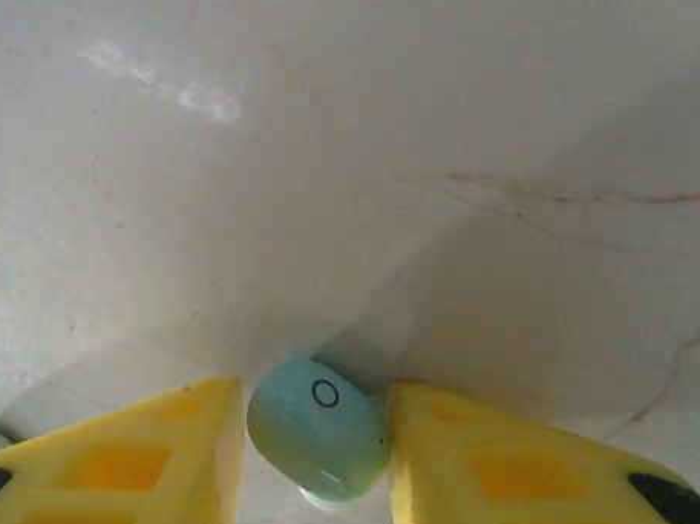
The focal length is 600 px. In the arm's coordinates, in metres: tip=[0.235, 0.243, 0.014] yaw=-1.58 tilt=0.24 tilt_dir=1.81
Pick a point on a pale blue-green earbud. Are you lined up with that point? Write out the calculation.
Pale blue-green earbud: pixel (317, 426)
Going straight down, the gripper lands at: (315, 406)
Error right in the picture ~ 0.002 m
Error up in the picture ~ 0.005 m, after correcting for the viewing angle (in raw pixels, the point is below the landing spot)
Picture right, in the arm's axes = (cos(yaw), sin(yaw)) = (cos(-1.58), sin(-1.58)) = (-0.009, -1.000)
Picture up, in the arm's axes = (-sin(yaw), cos(yaw)) = (1.000, -0.009)
Move = error right * picture right + error up * picture up = 0.002 * (-0.009, -1.000) + 0.005 * (1.000, -0.009) = (0.005, -0.002) m
Goal = tip + move = (0.235, 0.243) + (0.005, -0.002) = (0.240, 0.241) m
Length of the move = sqrt(0.005**2 + (-0.002)**2) = 0.005 m
Lined up (within 0.02 m)? 0.005 < 0.02, so yes
